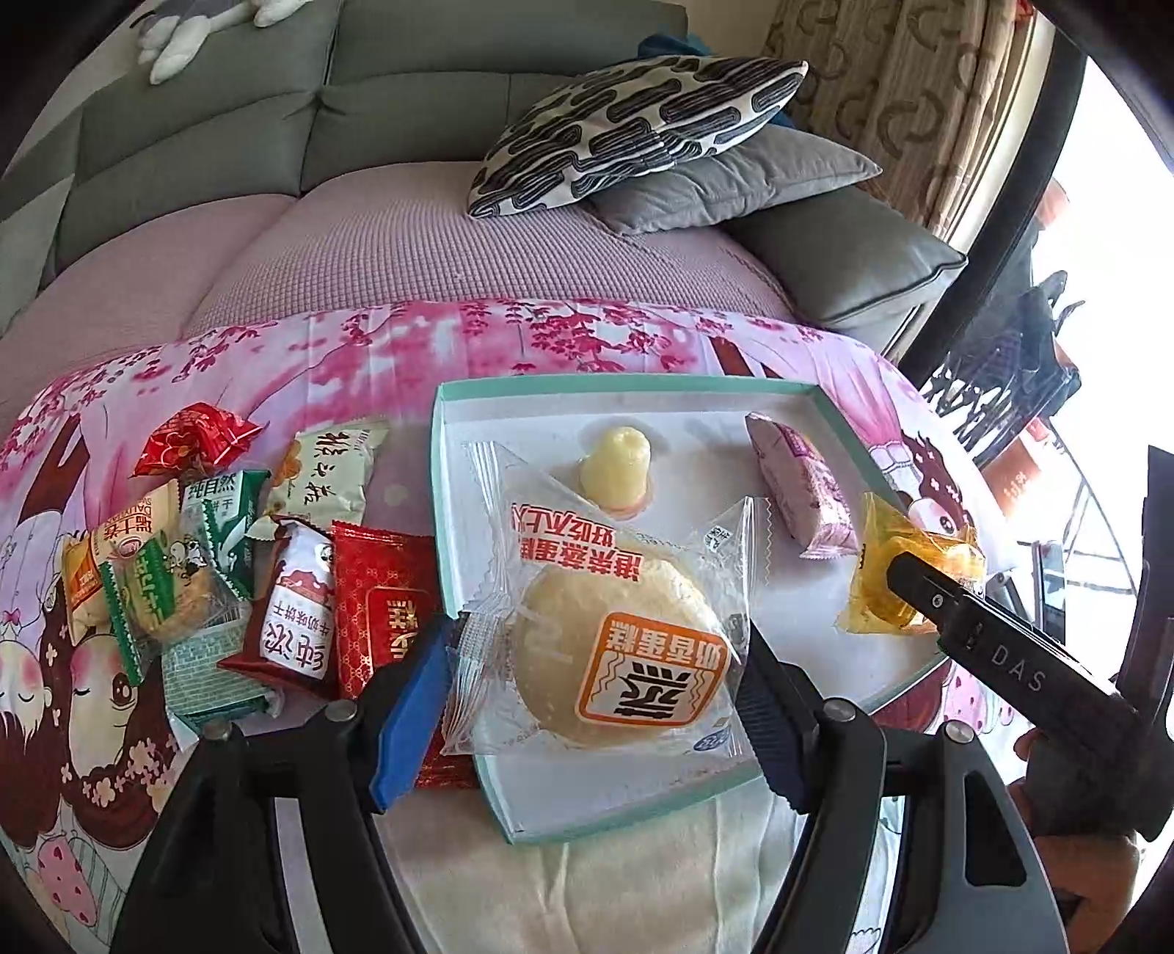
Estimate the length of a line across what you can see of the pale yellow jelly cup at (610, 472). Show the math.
Actual span ≈ 3.9 cm
Endpoints: (578, 472), (649, 473)
Span in pixels = √((649 - 578)² + (473 - 472)²) = 71 px
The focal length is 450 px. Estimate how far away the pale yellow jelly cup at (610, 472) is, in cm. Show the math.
Distance = focal length × actual span / span in pixels = 450 × 3.9 / 71 = 24.7 cm
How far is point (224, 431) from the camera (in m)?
0.191
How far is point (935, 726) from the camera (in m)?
0.198
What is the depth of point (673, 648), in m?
0.092
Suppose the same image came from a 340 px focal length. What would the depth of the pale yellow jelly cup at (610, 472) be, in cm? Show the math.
Distance = focal length × actual span / span in pixels = 340 × 3.9 / 71 = 18.7 cm
